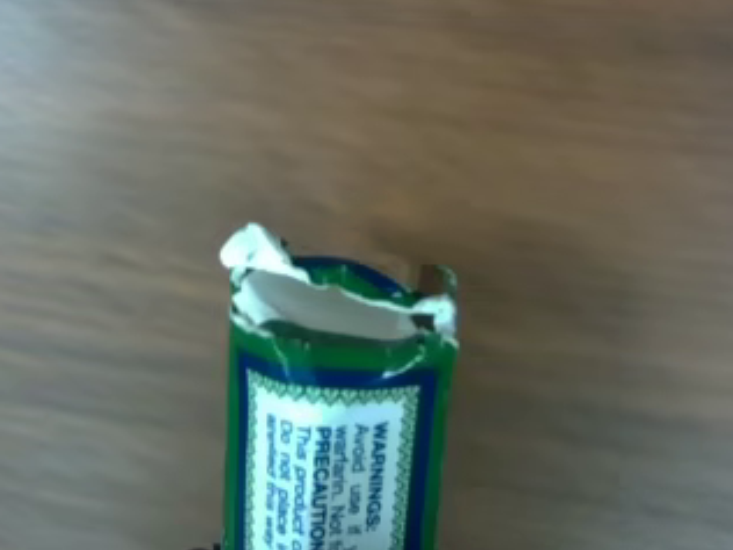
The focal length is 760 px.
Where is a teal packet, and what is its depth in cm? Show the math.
Location: (339, 335)
Edges: (226, 476), (439, 476)
Apparent span = 439 - 226 = 213 px
True span ≈ 2.0 cm
Depth = focal length * true span / apparent span = 760 * 2.0 / 213 = 7.1 cm
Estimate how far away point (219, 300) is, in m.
0.124
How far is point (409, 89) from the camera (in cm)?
11.1
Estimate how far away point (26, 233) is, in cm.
12.5
